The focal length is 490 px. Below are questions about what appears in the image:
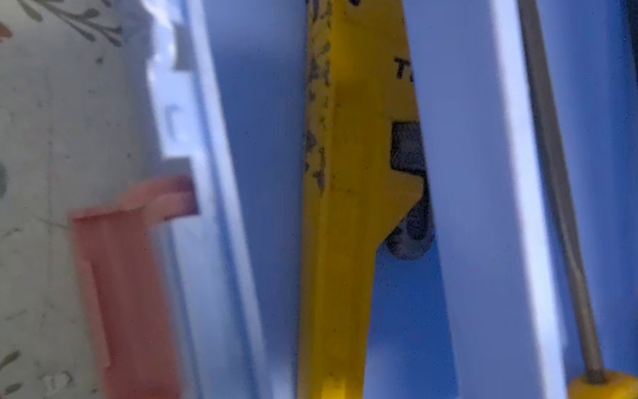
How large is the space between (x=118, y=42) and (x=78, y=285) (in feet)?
0.205

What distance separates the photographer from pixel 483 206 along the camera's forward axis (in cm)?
7.7

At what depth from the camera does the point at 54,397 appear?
134 millimetres

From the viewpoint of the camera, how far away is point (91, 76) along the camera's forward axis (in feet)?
0.487

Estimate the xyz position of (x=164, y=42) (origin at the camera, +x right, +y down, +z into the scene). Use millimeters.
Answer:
(-23, -22, 85)

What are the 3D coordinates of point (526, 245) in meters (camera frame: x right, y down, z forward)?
(0.032, 0.007, 0.070)

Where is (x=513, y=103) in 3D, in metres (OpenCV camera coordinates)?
(0.030, -0.014, 0.072)

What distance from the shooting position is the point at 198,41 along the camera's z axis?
0.086 metres

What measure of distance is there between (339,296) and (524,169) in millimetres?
79

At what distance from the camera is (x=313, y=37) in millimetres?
151

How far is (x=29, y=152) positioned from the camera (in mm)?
140

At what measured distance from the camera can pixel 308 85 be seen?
0.151m

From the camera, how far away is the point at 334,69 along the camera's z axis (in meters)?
0.140

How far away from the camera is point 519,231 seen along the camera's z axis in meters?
0.071
